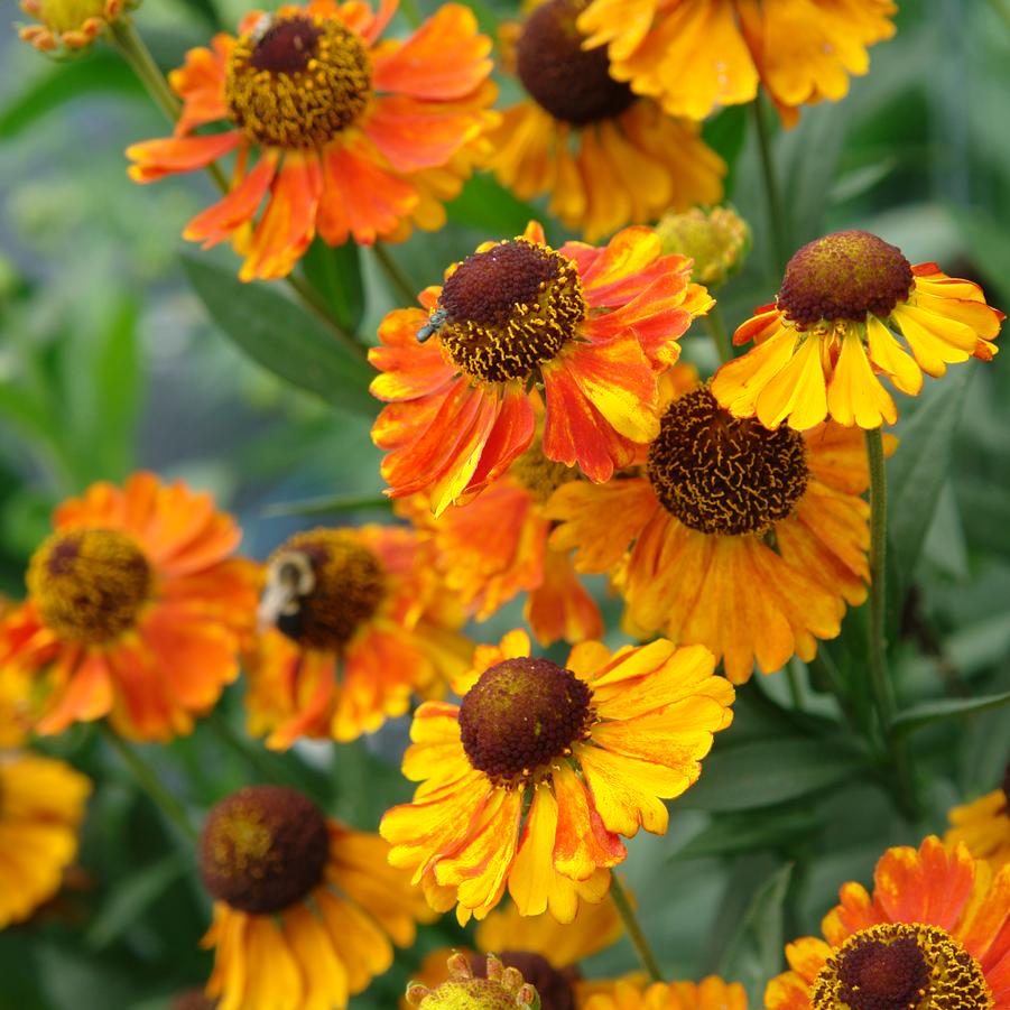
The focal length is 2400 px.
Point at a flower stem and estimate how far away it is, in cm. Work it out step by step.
Location: (877, 627)
Opposite edges: (867, 432), (910, 818)
Apparent size = sqrt((910 - 867)^2 + (818 - 432)^2) = 388 px
Physical size: about 5.0 cm
Distance = focal length * physical size / apparent size = 2400 * 5.0 / 388 = 30.9 cm
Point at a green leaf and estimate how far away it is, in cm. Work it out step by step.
Location: (922, 470)
Opposite edges: (899, 598), (955, 367)
Apparent size = sqrt((955 - 899)^2 + (598 - 367)^2) = 238 px
Physical size: about 3.3 cm
Distance = focal length * physical size / apparent size = 2400 * 3.3 / 238 = 33.3 cm
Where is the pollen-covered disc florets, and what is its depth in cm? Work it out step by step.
Location: (724, 468)
Opposite edges: (655, 441), (799, 498)
Apparent size = sqrt((799 - 655)^2 + (498 - 441)^2) = 155 px
Physical size: about 1.9 cm
Distance = focal length * physical size / apparent size = 2400 * 1.9 / 155 = 29.4 cm
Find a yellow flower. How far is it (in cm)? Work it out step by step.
Location: (550, 772)
Opposite edges: (406, 867), (712, 661)
Apparent size = sqrt((712 - 406)^2 + (867 - 661)^2) = 369 px
Physical size: about 4.4 cm
Distance = focal length * physical size / apparent size = 2400 * 4.4 / 369 = 28.6 cm
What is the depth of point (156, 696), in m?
0.405
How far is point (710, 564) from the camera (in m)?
0.302
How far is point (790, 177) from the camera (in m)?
0.403
